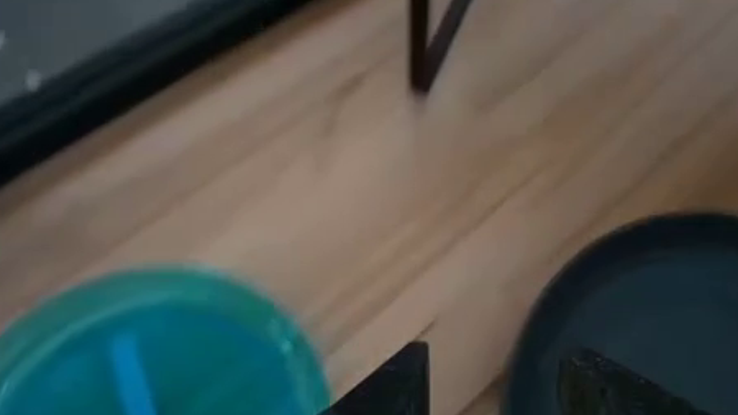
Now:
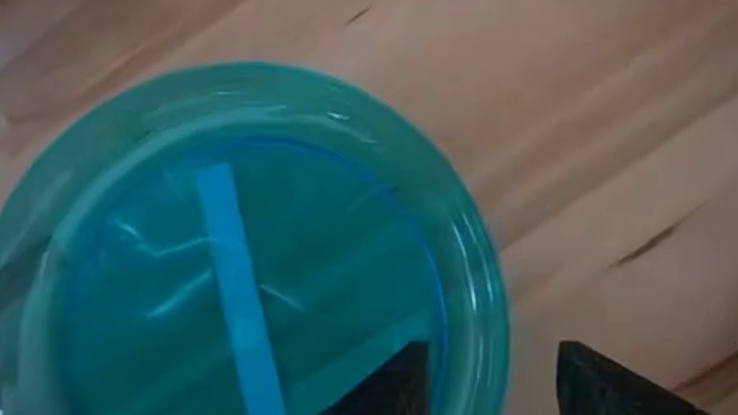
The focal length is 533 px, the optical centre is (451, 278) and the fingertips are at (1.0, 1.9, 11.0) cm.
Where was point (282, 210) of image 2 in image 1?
[174, 359]
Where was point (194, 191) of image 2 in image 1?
[106, 355]
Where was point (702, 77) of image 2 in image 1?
[439, 235]
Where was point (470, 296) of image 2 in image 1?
[308, 392]
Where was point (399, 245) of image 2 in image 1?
[257, 368]
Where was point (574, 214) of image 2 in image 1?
[368, 330]
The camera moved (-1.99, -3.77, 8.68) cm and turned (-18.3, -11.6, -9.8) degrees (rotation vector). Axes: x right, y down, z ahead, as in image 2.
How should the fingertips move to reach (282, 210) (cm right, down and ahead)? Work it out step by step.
Same point in image 1: (174, 359)
Lens distortion: small
Without the rotation = (174, 359) rotated by (18.3, 11.6, 9.8) degrees = (302, 151)
Parallax in y = 151 − 210 = -59 px
Pixels from centre = 151 − 278 = -127 px
Depth = (focal length × move down − pixels from centre × move ahead) ÷ parallax = (533 × (-3.77) − (-127) × 8.68) ÷ (-59) = (-2009.41 − (-1102.36)) ÷ (-59) = -907.05 ÷ (-59) = 15.4 cm
Right of the camera = (x − centre x) × depth ÷ focal length = (282 − 451) × 15.4 ÷ 533 = -4.9 cm
Down from the camera = (y − centre y) × depth ÷ focal length = (210 − 278) × 15.4 ÷ 533 = -2.0 cm
Offset = (right, down, depth) − fingertips = (-4.9, -2.0, 15.4) − (1.0, 1.9, 11.0) = (-5.9, -3.9, 4.4) cm
Between the fingers? no
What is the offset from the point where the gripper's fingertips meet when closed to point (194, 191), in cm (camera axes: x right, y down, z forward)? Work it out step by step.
Same point in image 1: (106, 355)
Lens distortion: small
Without the rotation = (106, 355) rotated by (18.3, 11.6, 9.8) degrees = (245, 138)
Parallax in y = 138 − 191 = -53 px
Pixels from centre = 138 − 278 = -140 px
Depth = (focal length × move down − pixels from centre × move ahead) ÷ parallax = (533 × (-3.77) − (-140) × 8.68) ÷ (-53) = (-2009.41 − (-1215.2)) ÷ (-53) = -794.21 ÷ (-53) = 15.0 cm
Right of the camera = (x − centre x) × depth ÷ focal length = (194 − 451) × 15.0 ÷ 533 = -7.2 cm
Down from the camera = (y − centre y) × depth ÷ focal length = (191 − 278) × 15.0 ÷ 533 = -2.4 cm
Offset = (right, down, depth) − fingertips = (-7.2, -2.4, 15.0) − (1.0, 1.9, 11.0) = (-8.2, -4.3, 4.0) cm
Between the fingers? no
